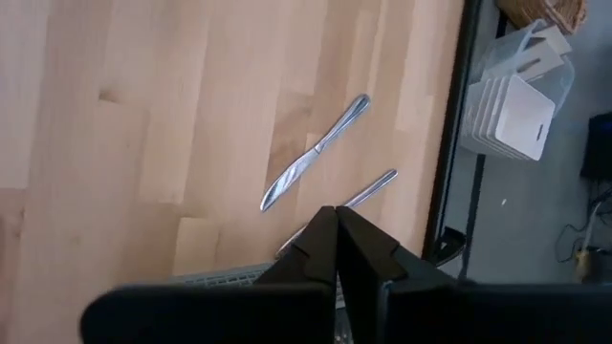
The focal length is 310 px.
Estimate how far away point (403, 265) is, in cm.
6.6
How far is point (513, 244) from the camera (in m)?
2.04
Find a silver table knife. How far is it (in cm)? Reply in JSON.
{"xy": [361, 196], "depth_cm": 45.6}
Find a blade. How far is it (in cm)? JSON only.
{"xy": [294, 171], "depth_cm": 40.8}
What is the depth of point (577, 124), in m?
2.23
